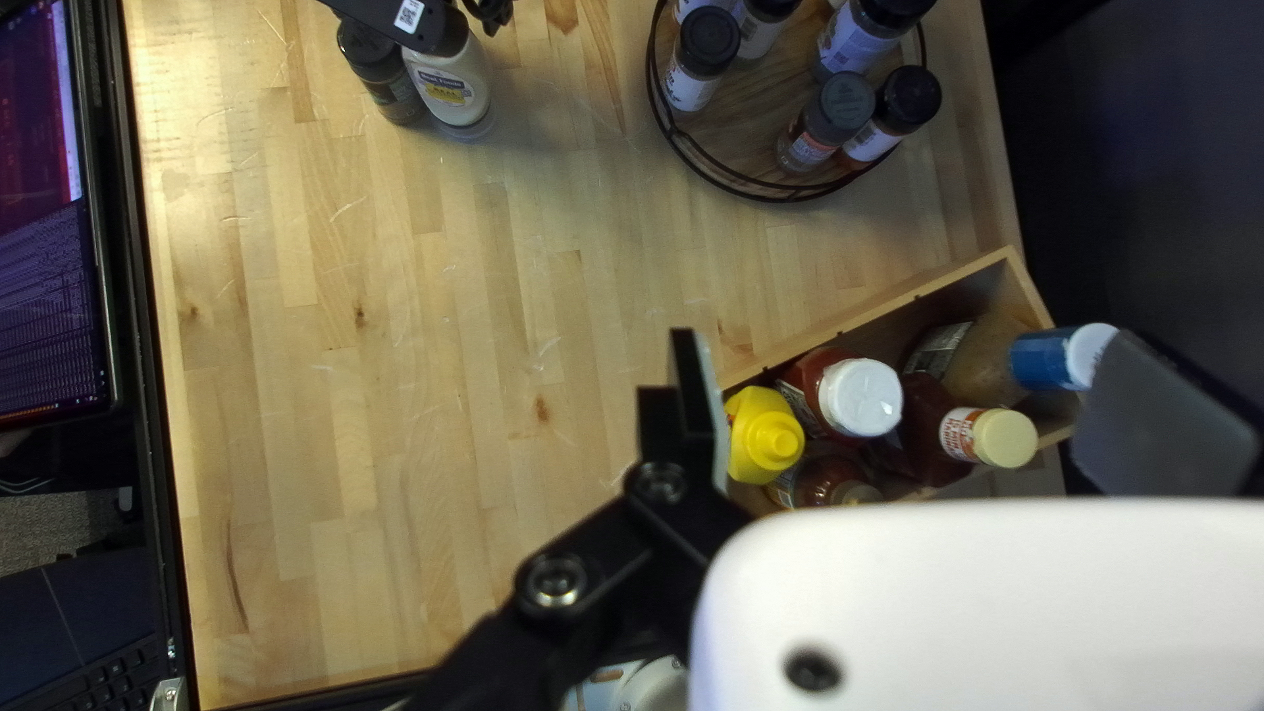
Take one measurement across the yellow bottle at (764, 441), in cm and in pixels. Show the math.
Real size ≈ 6.7 cm
Edge pixels: (762, 387), (767, 482)
Size in pixels = √((767 - 762)² + (482 - 387)²) = 95 px
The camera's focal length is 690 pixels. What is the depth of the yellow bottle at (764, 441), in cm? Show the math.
Depth = focal length × real size / size in pixels = 690 × 6.7 / 95 = 48.7 cm
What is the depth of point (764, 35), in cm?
54.3
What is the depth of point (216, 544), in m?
0.57
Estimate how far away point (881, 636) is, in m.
0.07
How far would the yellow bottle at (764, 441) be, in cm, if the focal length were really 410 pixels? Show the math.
Depth = focal length × real size / size in pixels = 410 × 6.7 / 95 = 28.9 cm
